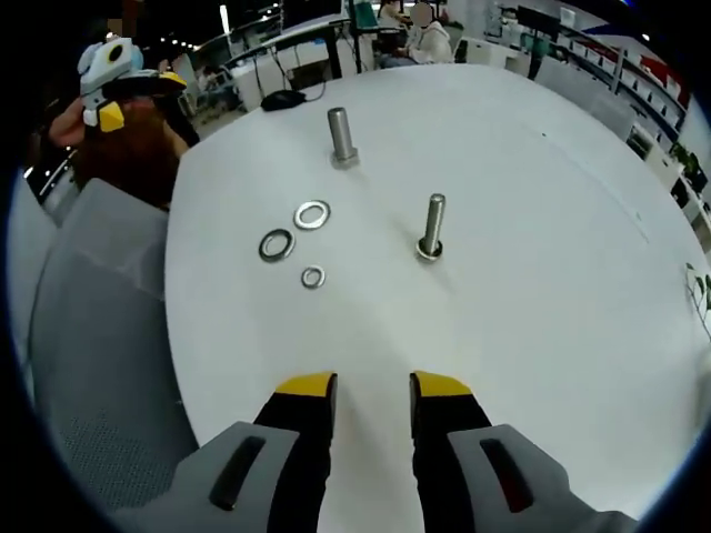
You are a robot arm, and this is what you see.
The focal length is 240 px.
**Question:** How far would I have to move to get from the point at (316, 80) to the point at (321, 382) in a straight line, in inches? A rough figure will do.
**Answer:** ~105 inches

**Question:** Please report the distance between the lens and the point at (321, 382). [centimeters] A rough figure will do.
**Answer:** ~9 centimeters

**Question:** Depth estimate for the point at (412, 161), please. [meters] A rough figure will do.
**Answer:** ~0.24 meters

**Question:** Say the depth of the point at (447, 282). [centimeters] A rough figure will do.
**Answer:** ~16 centimeters

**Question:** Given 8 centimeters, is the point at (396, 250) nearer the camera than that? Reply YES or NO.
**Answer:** NO

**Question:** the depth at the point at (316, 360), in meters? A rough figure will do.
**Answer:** ~0.15 meters

